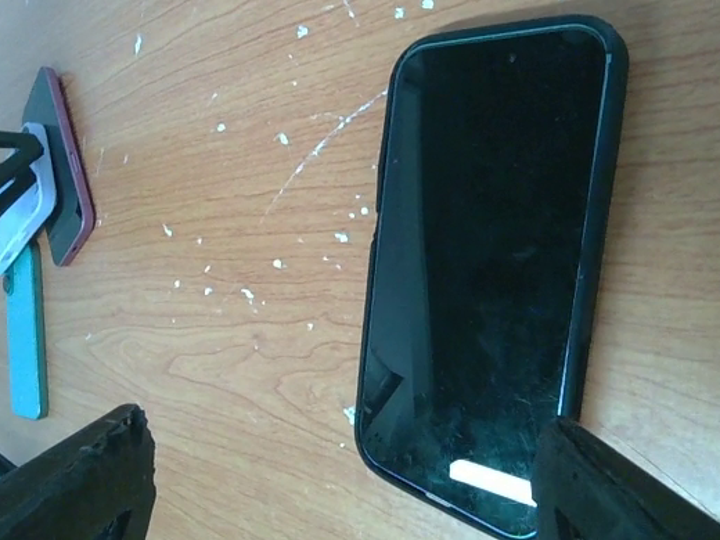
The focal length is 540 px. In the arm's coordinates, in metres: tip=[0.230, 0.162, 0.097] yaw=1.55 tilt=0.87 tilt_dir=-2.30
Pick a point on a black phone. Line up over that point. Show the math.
Black phone: at (503, 114)
Spot straight below the gripper: (533, 368)
Error right in the picture ~ -0.007 m
Error up in the picture ~ 0.073 m
Picture right, in the arm's axes = (cos(yaw), sin(yaw)) = (cos(1.55), sin(1.55)) = (0.021, 1.000)
Picture up, in the arm's axes = (-sin(yaw), cos(yaw)) = (-1.000, 0.021)
Move = error right * picture right + error up * picture up = -0.007 * (0.021, 1.000) + 0.073 * (-1.000, 0.021) = (-0.073, -0.005) m
New position = tip + move = (0.230, 0.162) + (-0.073, -0.005) = (0.157, 0.157) m
Distance to move = sqrt((-0.073)**2 + (-0.005)**2) = 0.073 m
Lined up to begin with (within 0.02 m)? 0.073 >= 0.02, so no
